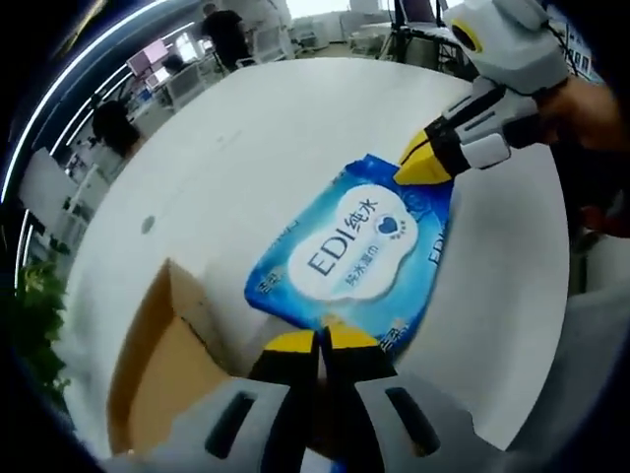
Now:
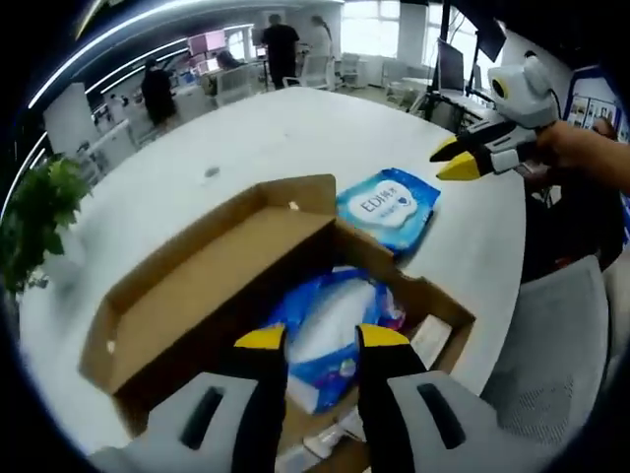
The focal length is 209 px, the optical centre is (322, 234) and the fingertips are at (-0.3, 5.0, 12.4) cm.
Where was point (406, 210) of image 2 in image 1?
[397, 248]
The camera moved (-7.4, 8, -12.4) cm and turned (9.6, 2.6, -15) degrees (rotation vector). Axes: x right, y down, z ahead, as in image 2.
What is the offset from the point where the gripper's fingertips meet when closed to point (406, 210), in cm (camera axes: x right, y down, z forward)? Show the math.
In image 1: (397, 248)
Lens distortion: small
With the camera's turn undone = (397, 248) rotated by (-9.6, -2.6, 15) degrees = (378, 301)
Disparity in y = 301 - 210 = 91 px
Pixels from centre = 301 - 234 = 67 px
Depth = (focal length × move down - pixels from centre × move ahead) / disparity = (209 × 8 - 67 × (-12.4)) / 91 = (1672 - (-830.8)) / 91 = 2502.8 / 91 = 27.5 cm
Right of the camera ≈ 11.7 cm
Down from the camera ≈ -3.4 cm
From the fingertips = (right, down, depth) - fingertips = (11.7, -3.4, 27.5) - (-0.3, 5.0, 12.4) = (12.0, -8.4, 15.1) cm
Between the fingers? no
